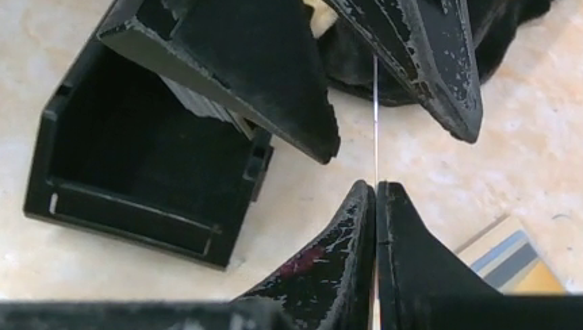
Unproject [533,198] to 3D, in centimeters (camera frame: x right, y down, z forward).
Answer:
(20.0, 2.9, 46.2)

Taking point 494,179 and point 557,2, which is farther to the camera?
point 557,2

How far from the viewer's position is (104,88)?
388mm

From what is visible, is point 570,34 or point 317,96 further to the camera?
point 570,34

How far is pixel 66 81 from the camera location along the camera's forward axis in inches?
13.75

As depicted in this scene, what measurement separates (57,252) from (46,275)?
1.4 centimetres

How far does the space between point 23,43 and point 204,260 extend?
214mm

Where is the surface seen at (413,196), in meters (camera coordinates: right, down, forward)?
(0.094, 0.025, 0.444)

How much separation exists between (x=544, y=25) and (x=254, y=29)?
0.471 m

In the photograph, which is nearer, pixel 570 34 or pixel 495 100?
pixel 495 100

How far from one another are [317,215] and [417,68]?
29.5 centimetres

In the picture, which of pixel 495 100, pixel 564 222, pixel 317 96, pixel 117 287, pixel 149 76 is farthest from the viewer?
pixel 495 100

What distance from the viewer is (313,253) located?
0.324 ft

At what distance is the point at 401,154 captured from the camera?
459 millimetres

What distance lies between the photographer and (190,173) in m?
0.422

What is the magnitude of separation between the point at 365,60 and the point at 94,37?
17.4 cm

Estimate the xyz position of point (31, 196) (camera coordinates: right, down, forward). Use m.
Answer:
(-0.142, 0.016, 0.358)

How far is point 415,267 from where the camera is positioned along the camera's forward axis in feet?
0.292

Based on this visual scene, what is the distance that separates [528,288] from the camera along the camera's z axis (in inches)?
16.71

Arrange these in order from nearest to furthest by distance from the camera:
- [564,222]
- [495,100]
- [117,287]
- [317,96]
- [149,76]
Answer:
[317,96] → [117,287] → [149,76] → [564,222] → [495,100]

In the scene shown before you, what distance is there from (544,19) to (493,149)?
0.183 m

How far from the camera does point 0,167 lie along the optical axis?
0.405m

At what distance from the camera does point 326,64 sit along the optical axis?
444 mm
